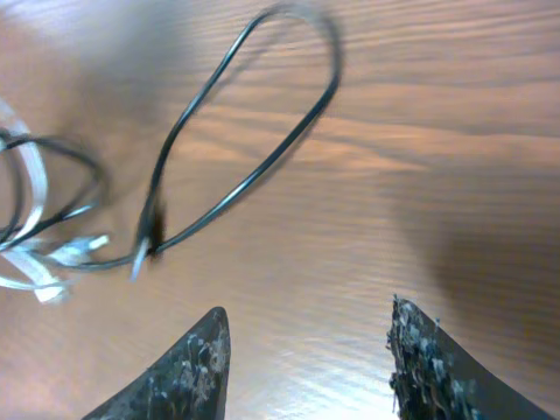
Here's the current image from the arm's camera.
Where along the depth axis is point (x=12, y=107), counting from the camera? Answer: 457mm
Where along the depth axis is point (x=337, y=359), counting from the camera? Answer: 171mm
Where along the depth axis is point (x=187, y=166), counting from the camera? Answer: 267mm
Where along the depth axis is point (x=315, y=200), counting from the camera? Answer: 205mm
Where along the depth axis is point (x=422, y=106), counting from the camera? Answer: 190mm
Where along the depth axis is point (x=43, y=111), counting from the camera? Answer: 411mm
